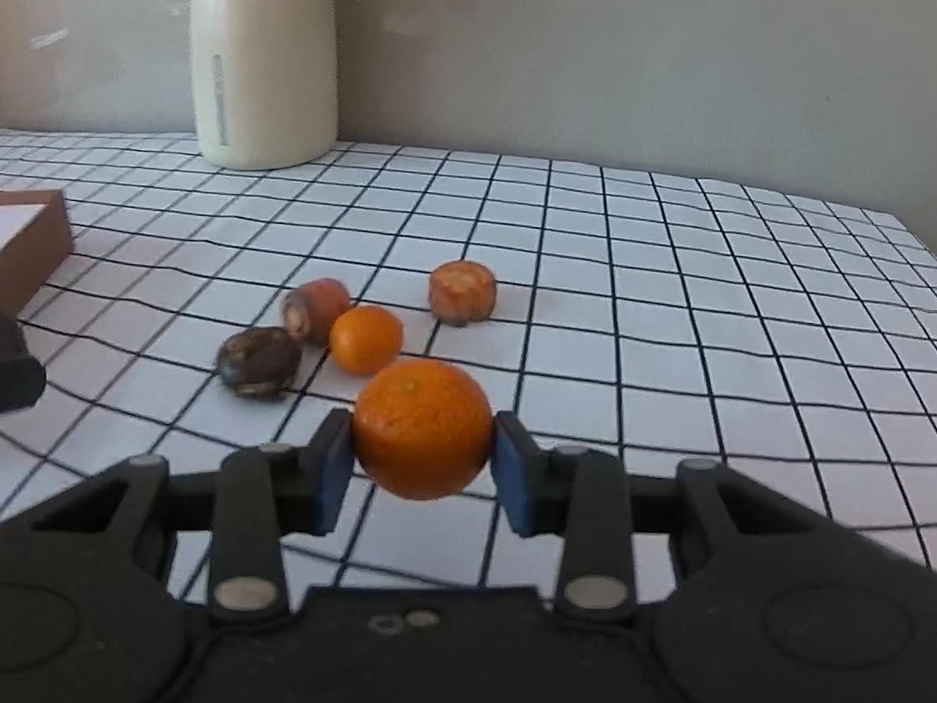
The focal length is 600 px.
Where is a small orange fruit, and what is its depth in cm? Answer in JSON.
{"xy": [365, 340], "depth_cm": 26.2}
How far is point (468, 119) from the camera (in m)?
0.550
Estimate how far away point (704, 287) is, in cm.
34.8
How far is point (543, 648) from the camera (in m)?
0.050
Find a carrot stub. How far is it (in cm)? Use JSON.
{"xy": [317, 310], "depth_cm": 28.0}
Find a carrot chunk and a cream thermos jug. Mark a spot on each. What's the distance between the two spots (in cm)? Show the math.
Carrot chunk: pixel (460, 292), depth ≈ 30.2 cm
Cream thermos jug: pixel (263, 21), depth ≈ 43.7 cm
Difference across the image ≈ 26.3 cm
Depth difference = 43.7 − 30.2 = 13.5 cm
Straight-line distance = √(difference across the image² + depth difference²) = √(26.3² + 13.5²) = 29.6 cm
